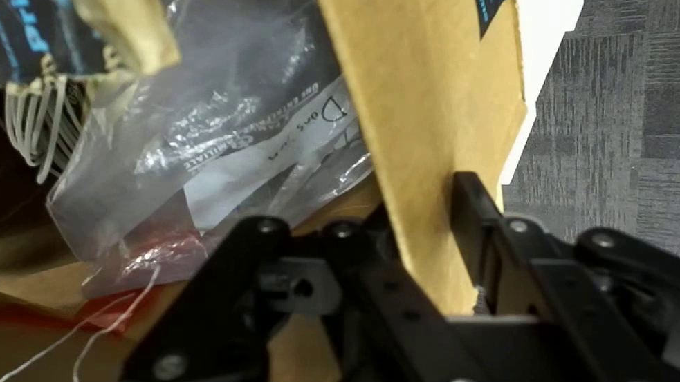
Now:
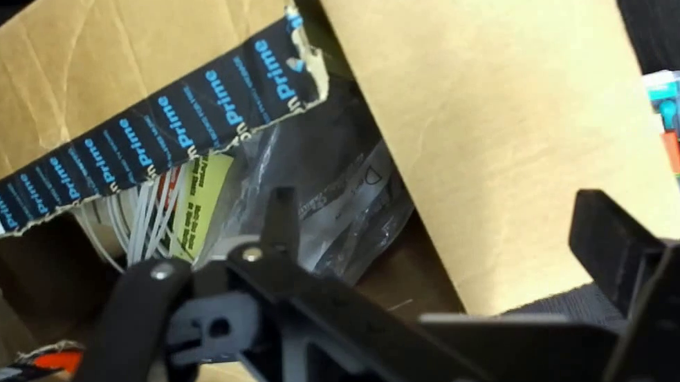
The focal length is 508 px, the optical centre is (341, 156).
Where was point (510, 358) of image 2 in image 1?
on the gripper
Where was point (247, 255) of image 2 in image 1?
on the gripper
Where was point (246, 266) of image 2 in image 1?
on the gripper
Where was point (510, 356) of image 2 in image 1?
on the gripper
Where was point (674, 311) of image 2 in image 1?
on the gripper
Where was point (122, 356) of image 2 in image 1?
on the gripper
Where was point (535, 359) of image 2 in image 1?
on the gripper
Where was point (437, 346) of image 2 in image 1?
on the gripper
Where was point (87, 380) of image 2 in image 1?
on the gripper
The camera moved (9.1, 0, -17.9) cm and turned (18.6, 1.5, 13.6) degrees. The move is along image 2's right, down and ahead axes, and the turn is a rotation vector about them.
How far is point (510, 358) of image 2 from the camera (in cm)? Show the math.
Same point in image 1: it moves with the camera, so can't triangulate
Estimated depth ~ 8.7 cm
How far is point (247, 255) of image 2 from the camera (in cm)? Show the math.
Same point in image 1: it moves with the camera, so can't triangulate
Estimated depth ~ 11.4 cm
